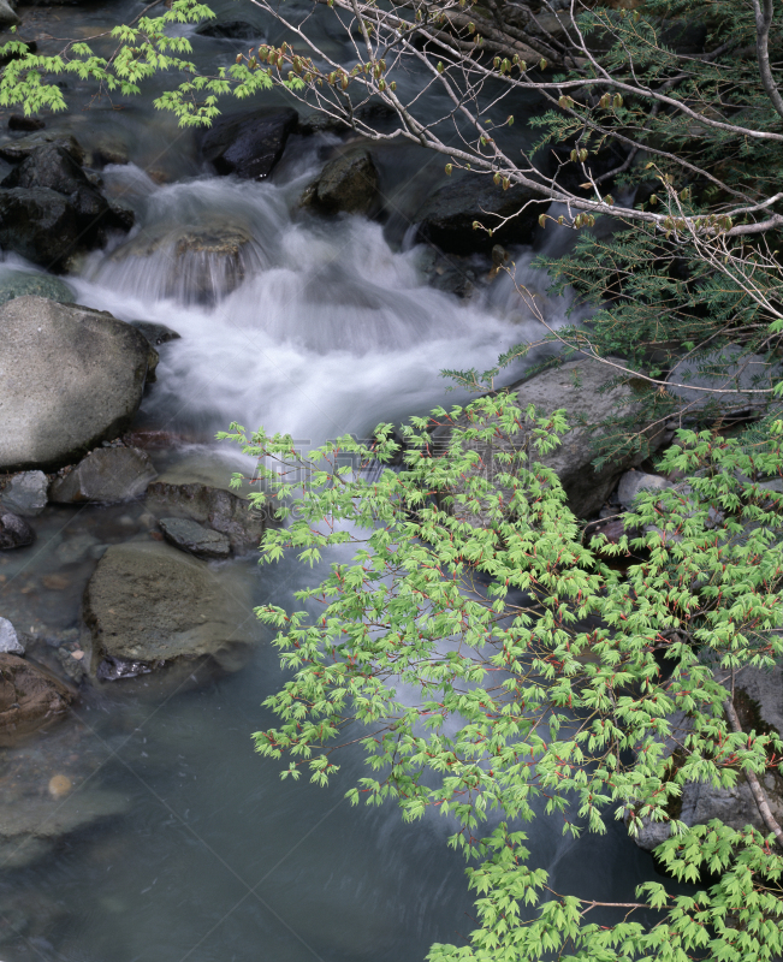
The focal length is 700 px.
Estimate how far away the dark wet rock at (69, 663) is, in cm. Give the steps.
Edge pixels: (77, 648), (77, 684)
Real span ≈ 28.1 cm
Span in the image = 684 - 648 = 36 px
Depth = focal length * real span / span in the image = 700 * 28.1 / 36 = 546.4 cm
